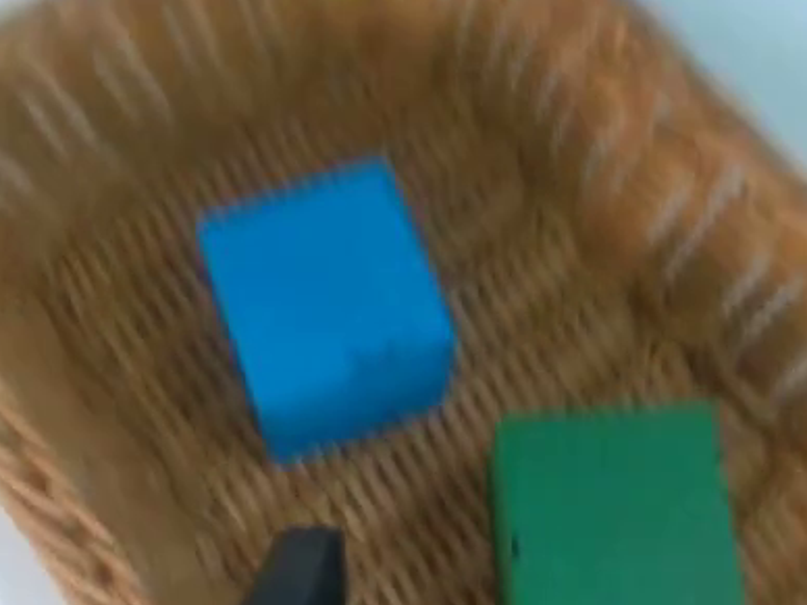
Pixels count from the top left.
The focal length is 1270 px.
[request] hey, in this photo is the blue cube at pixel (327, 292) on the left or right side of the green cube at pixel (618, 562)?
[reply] left
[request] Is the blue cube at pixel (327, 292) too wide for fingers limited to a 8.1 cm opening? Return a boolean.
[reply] false
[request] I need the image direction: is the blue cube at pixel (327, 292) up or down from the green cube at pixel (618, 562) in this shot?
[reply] up
